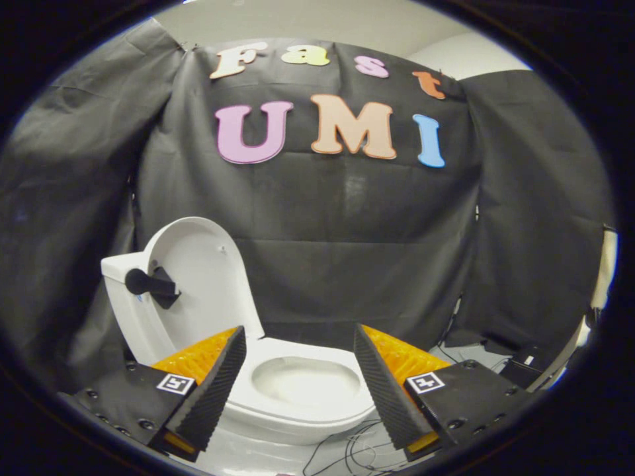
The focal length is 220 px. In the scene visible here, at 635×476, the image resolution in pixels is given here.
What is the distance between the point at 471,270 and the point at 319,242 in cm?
82.9

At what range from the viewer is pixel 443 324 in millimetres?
890

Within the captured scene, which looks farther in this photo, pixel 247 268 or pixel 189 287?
pixel 247 268

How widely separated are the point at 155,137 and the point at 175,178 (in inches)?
10.88

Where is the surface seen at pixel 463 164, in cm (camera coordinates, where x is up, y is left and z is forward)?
(42.4, -73.0, 84.3)

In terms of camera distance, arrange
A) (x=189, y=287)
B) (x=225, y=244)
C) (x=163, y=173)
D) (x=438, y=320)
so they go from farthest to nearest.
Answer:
(x=438, y=320), (x=163, y=173), (x=225, y=244), (x=189, y=287)

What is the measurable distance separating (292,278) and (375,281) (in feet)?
1.101

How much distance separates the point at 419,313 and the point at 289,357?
65.7cm

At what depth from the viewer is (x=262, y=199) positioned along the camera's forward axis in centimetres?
75.2

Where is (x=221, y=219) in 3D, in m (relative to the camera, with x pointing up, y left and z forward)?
(0.079, 0.347, 0.734)

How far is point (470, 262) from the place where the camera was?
90.8cm

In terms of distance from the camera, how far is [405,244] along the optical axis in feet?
2.811

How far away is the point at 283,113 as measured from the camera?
0.690m

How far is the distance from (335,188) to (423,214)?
0.405 metres

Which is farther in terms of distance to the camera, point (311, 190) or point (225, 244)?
point (311, 190)

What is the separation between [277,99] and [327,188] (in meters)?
0.474

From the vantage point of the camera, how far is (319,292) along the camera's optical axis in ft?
2.640

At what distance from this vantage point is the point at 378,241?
32.86 inches

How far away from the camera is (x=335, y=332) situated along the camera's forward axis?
2.685 feet

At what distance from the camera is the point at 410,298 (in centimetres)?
86.0

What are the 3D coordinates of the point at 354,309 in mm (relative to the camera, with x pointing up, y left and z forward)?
(-332, -152, 828)

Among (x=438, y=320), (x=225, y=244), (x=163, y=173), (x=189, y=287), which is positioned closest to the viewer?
(x=189, y=287)
